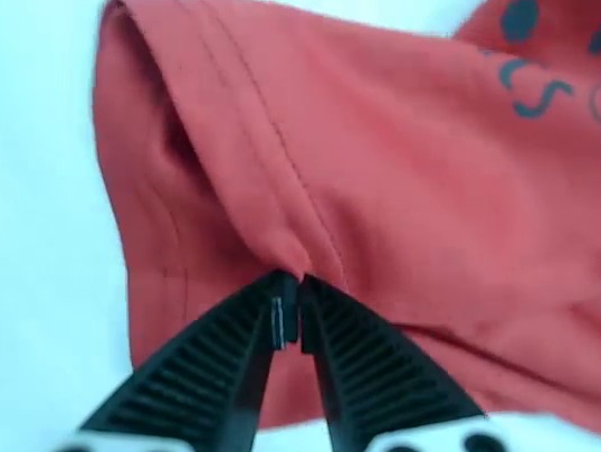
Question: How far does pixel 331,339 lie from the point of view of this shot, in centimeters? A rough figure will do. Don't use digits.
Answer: eleven centimetres

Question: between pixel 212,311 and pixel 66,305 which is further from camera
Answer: pixel 66,305

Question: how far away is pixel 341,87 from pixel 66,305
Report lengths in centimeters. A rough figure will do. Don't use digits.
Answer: twelve centimetres

